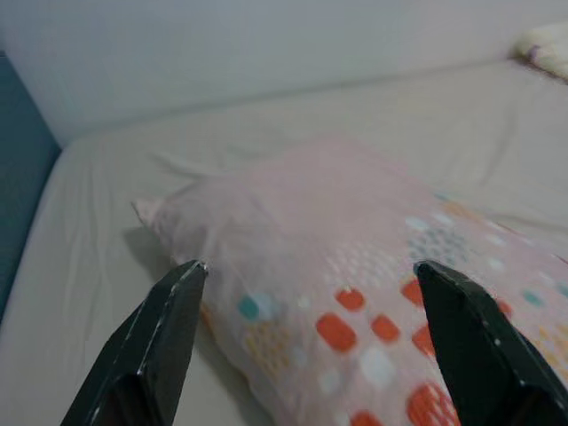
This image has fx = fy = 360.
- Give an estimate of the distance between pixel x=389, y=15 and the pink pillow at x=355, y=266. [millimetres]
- 747 millimeters
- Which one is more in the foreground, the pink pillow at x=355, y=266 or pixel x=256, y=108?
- the pink pillow at x=355, y=266
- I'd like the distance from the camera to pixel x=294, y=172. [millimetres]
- 473 millimeters
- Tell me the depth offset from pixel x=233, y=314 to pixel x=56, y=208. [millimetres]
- 308 millimeters
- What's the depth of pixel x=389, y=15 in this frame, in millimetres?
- 849 millimeters
